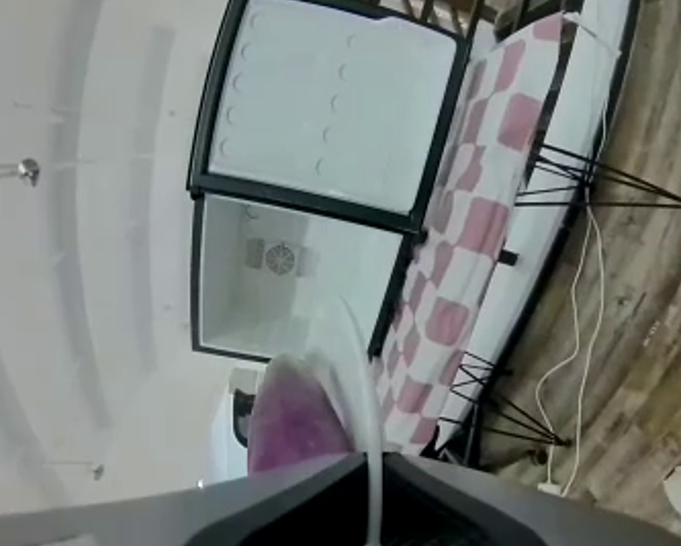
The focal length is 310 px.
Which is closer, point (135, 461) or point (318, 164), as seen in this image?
point (318, 164)

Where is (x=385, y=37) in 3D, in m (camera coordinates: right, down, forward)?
(0.070, -0.429, 0.496)

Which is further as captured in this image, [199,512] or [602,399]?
[602,399]

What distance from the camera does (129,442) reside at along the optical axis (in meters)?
3.66

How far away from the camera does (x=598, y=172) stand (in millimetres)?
901

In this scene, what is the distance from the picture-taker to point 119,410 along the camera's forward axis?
11.783ft

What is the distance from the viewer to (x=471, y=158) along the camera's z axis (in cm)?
49.8

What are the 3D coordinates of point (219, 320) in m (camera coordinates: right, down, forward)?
(-0.340, 0.126, 0.843)

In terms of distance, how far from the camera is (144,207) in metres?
3.75

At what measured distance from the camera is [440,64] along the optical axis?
49.7 centimetres

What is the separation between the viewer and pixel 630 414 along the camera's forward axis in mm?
627

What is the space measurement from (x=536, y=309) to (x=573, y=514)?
1333 millimetres

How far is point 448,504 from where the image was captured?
0.207 ft

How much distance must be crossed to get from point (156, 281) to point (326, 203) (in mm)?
4010

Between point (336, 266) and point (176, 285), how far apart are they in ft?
12.51

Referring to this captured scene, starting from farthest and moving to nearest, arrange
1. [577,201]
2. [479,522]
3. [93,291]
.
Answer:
[93,291]
[577,201]
[479,522]

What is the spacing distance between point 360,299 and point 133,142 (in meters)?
3.99

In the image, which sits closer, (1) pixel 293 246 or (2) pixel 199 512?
(2) pixel 199 512

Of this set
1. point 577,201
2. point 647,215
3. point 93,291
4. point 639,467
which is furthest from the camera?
point 93,291

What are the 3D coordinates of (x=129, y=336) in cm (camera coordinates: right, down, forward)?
(-278.5, 75.9, 366.9)

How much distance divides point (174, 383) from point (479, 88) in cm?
416.8

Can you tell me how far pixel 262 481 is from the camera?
0.253 feet

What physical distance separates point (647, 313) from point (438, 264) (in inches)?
29.95
